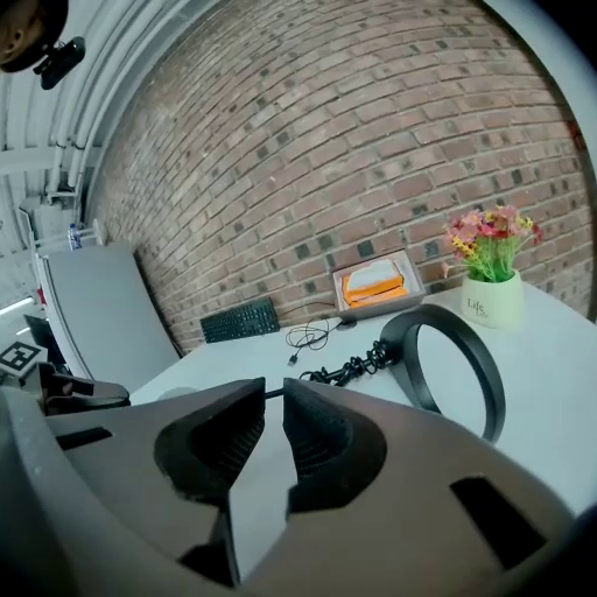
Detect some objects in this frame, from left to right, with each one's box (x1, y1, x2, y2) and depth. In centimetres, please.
1. black keyboard: [201, 298, 280, 343]; 64.3 cm
2. open cardboard box: [332, 250, 427, 321]; 31.3 cm
3. orange and white package: [343, 259, 408, 308]; 35.7 cm

